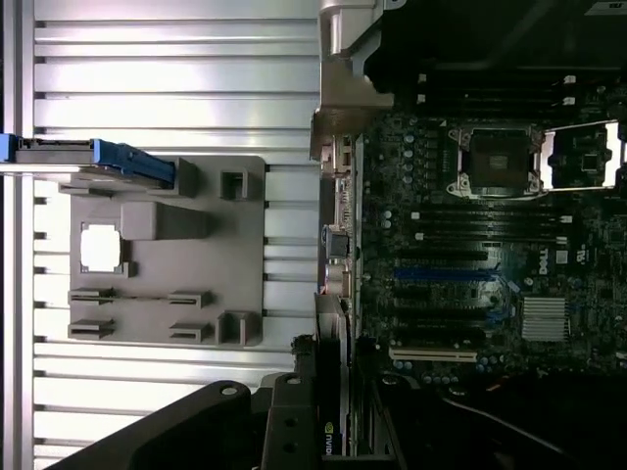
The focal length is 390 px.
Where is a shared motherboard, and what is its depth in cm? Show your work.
Location: (493, 257)
Edges: (493, 122), (493, 374)
Span in pixels = 374 - 122 = 252 px
Actual span ~ 25.7 cm
Distance = focal length * actual span / span in pixels = 390 * 25.7 / 252 = 39.8 cm
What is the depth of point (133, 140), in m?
0.431
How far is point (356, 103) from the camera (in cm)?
11.7
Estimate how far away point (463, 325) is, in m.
0.396
